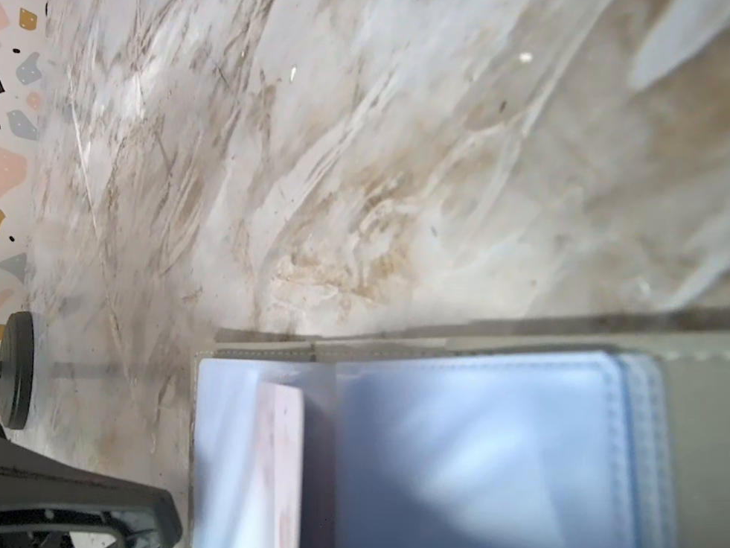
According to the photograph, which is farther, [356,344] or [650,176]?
[356,344]

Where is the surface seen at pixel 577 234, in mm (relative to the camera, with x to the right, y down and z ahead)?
(32, -5, 86)

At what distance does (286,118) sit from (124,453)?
0.175 m

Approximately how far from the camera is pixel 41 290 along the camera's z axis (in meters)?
0.429

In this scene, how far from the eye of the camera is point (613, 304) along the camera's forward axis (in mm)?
80

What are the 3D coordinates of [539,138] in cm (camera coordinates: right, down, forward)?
(2.8, -2.1, 9.3)

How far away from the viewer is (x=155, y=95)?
0.787ft

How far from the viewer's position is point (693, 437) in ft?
0.232

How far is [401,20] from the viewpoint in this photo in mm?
121

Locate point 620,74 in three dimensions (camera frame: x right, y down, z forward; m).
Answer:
(0.037, -0.028, 0.084)

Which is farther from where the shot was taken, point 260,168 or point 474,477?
point 260,168

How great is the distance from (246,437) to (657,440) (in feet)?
0.310

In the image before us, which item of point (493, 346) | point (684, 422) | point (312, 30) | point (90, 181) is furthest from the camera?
point (90, 181)

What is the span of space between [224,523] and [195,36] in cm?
17.9

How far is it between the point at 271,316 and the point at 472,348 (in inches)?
2.69

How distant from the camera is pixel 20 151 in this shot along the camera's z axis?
1.874 feet

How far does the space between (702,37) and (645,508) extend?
60mm

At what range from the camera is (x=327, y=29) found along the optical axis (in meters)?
0.141

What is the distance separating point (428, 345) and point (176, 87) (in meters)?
0.177

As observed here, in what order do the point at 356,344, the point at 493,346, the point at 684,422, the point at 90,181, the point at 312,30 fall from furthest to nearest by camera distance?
the point at 90,181 > the point at 312,30 > the point at 356,344 > the point at 493,346 > the point at 684,422

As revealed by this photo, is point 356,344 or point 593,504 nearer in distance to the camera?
point 593,504

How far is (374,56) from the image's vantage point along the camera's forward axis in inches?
4.94

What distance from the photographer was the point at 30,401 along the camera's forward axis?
432 millimetres
